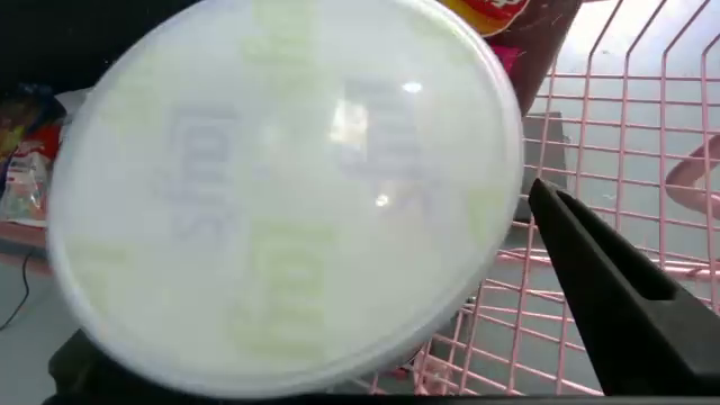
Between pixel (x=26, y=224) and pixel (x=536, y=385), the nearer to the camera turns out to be pixel (x=26, y=224).
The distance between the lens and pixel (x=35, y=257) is 1296 millimeters.
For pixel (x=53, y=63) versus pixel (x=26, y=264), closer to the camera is pixel (x=53, y=63).
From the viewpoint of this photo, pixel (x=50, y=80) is 723 millimeters away.
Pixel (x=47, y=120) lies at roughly 675 millimeters from the camera.
